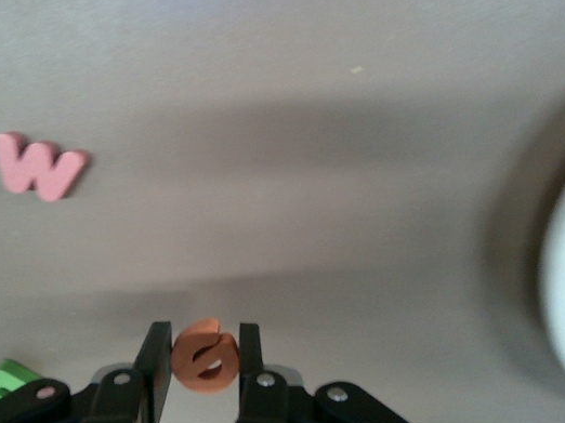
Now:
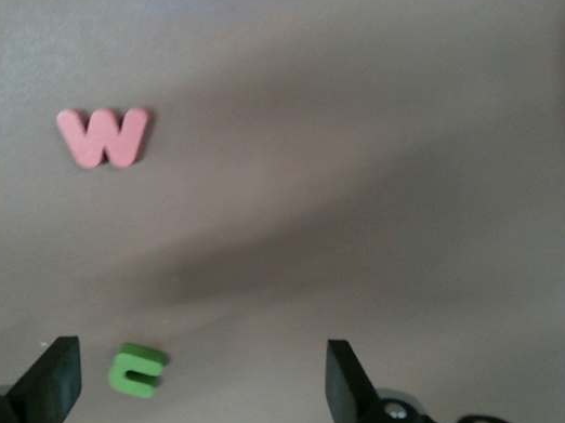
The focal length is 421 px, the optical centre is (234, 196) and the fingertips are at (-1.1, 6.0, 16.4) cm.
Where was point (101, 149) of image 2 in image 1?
[29, 179]
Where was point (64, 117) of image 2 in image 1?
[1, 140]
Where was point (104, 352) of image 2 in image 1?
out of view
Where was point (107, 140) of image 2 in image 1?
[38, 172]
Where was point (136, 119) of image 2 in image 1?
[72, 162]
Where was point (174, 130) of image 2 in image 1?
[109, 178]
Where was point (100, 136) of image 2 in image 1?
[32, 167]
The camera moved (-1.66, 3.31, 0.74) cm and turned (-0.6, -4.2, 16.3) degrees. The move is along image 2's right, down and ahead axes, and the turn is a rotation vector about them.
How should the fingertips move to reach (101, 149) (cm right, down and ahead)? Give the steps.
Same point in image 1: (29, 179)
Lens distortion: small
Without the rotation = (29, 179) rotated by (0.6, 4.2, -16.3) degrees = (68, 227)
Disparity in y = 227 - 149 = 78 px
Pixels from centre = 227 - 196 = 31 px
Depth = (focal length · move down - pixels from centre · move ahead) / disparity = (421 · 3.31 - 31 · 0.74) / 78 = (1393.51 - 22.94) / 78 = 1370.57 / 78 = 17.6 cm
Right of the camera = (x - centre x) · depth / focal length = (101 - 234) · 17.6 / 421 = -5.6 cm
Down from the camera = (y - centre y) · depth / focal length = (149 - 196) · 17.6 / 421 = -2.0 cm
From the fingertips = (right, down, depth) - fingertips = (-5.6, -2.0, 17.6) - (-1.1, 6.0, 16.4) = (-4.5, -8.0, 1.2) cm
Would closing now pinch that exact spot? no
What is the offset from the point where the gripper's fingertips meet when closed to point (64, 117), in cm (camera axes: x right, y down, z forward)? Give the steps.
Same point in image 1: (1, 140)
Lens distortion: small
Without the rotation = (1, 140) rotated by (0.6, 4.2, -16.3) degrees = (33, 199)
Disparity in y = 199 - 117 = 82 px
Pixels from centre = 199 - 196 = 3 px
Depth = (focal length · move down - pixels from centre · move ahead) / disparity = (421 · 3.31 - 3 · 0.74) / 82 = (1393.51 - 2.22) / 82 = 1391.29 / 82 = 17.0 cm
Right of the camera = (x - centre x) · depth / focal length = (64 - 234) · 17.0 / 421 = -6.9 cm
Down from the camera = (y - centre y) · depth / focal length = (117 - 196) · 17.0 / 421 = -3.2 cm
From the fingertips = (right, down, depth) - fingertips = (-6.9, -3.2, 17.0) - (-1.1, 6.0, 16.4) = (-5.8, -9.2, 0.6) cm
Would closing now pinch that exact spot? no
